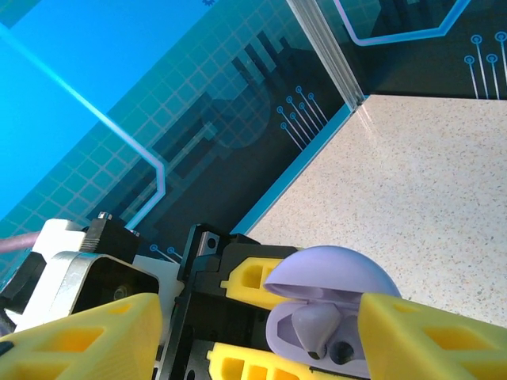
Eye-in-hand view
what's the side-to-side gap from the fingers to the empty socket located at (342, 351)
29 mm right
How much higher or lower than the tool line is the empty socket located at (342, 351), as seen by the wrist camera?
25 mm down
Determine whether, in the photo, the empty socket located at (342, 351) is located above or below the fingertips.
below
